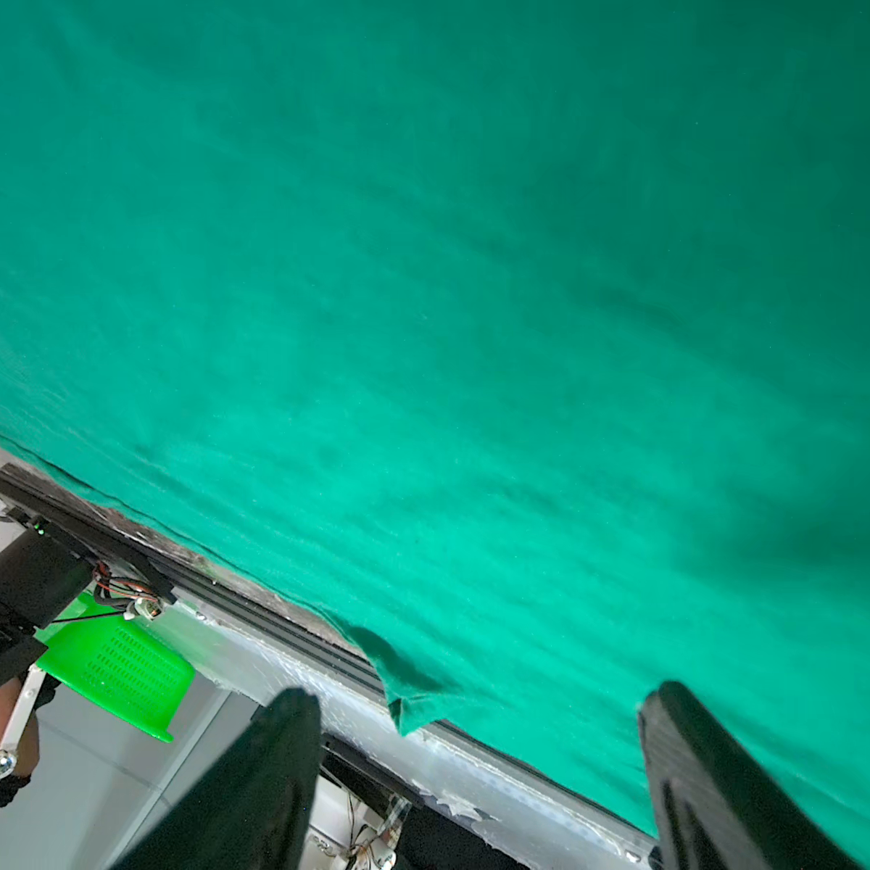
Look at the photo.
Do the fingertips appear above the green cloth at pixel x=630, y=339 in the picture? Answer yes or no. No.
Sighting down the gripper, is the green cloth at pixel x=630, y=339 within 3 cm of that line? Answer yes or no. No.
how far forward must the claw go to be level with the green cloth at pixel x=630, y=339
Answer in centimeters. 0.8
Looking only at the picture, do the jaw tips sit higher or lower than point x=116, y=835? Higher.
